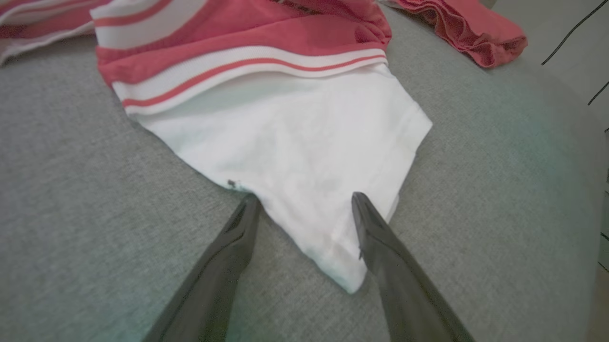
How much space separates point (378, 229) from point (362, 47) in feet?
0.42

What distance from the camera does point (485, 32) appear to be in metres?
0.22

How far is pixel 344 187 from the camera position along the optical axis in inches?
4.39

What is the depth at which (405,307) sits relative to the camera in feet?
0.20

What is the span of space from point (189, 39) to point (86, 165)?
0.07 m

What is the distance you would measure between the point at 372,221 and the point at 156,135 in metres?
0.10

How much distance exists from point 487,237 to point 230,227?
137 mm

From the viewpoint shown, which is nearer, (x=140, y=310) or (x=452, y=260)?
(x=140, y=310)

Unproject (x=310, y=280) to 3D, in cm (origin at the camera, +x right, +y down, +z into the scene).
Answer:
(0.2, 3.8, 9.0)

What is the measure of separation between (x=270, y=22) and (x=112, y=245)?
13.9 cm

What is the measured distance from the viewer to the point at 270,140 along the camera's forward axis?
0.11m

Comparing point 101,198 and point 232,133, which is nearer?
point 101,198

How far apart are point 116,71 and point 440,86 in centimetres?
21.5

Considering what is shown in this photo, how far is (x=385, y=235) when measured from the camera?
3.20 inches

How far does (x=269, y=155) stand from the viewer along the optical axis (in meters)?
0.11

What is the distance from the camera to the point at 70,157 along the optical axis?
0.293 ft

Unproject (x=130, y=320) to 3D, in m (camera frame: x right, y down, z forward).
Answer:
(-0.055, 0.044, 0.070)

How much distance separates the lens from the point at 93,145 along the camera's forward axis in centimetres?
9.4

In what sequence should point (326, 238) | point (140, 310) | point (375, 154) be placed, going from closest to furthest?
point (140, 310) → point (326, 238) → point (375, 154)

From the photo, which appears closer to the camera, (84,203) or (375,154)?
(84,203)

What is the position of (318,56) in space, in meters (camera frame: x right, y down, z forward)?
(0.009, -0.078, 0.143)

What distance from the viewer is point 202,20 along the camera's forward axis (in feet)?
0.38

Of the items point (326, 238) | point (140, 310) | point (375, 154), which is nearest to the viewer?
point (140, 310)
